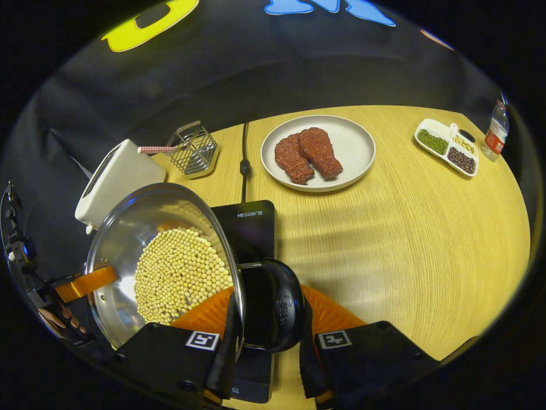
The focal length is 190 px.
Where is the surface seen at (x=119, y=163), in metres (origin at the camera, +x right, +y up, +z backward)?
(-0.321, 0.102, -0.276)

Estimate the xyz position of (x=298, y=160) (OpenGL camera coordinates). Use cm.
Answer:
(4.2, 8.3, -29.5)

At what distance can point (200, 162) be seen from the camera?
35.3cm

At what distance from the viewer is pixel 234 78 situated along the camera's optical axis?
0.342m

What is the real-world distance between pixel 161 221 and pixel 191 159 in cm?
19.0

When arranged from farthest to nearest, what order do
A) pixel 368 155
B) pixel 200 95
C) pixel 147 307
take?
pixel 200 95 > pixel 368 155 > pixel 147 307

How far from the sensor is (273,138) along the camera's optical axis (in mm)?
340

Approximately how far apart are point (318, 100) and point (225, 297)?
50.1 centimetres

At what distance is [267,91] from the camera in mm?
381

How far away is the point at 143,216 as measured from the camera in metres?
0.210

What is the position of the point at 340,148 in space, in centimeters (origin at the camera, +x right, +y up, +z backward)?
(12.4, 11.7, -30.7)

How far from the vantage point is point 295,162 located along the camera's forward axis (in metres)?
0.295

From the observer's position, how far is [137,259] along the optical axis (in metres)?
0.210

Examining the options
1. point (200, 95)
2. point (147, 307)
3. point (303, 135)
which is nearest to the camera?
point (147, 307)

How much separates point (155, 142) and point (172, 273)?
1.786 feet

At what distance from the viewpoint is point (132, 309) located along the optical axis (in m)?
0.162

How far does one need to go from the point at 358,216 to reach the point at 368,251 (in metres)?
0.057

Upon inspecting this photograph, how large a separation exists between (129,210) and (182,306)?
0.162m

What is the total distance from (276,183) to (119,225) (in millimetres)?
268

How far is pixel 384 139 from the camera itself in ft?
0.976

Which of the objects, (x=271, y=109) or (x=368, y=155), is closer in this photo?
(x=368, y=155)

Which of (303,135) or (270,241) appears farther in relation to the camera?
(303,135)

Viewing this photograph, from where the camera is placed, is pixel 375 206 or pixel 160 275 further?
pixel 375 206
